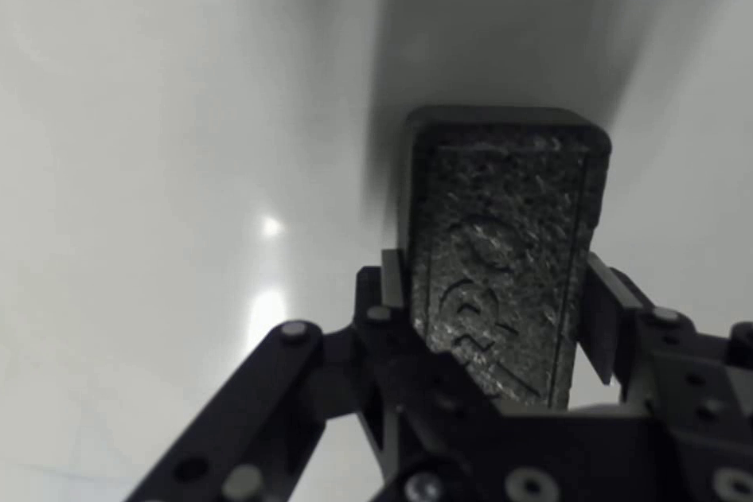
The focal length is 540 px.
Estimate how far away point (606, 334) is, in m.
0.136
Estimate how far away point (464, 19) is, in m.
0.156
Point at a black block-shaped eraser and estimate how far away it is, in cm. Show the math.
Location: (502, 192)
Endpoints: (406, 238), (584, 268)
Size in the image = √((584 − 406)² + (268 − 238)²) = 181 px
Real size ≈ 4.8 cm
Distance from the camera = focal length × real size / size in the image = 540 × 4.8 / 181 = 14.3 cm
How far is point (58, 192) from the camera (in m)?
0.163
